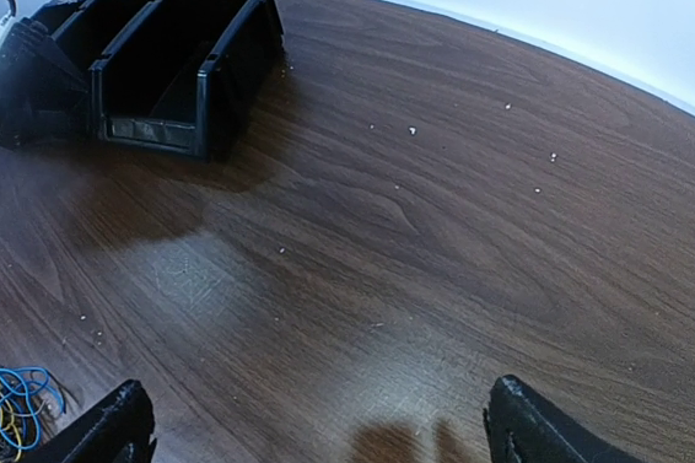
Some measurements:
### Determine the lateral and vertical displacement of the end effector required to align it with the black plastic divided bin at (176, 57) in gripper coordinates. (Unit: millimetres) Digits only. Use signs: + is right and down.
-144, -49

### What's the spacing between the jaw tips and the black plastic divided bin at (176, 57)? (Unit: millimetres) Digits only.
386

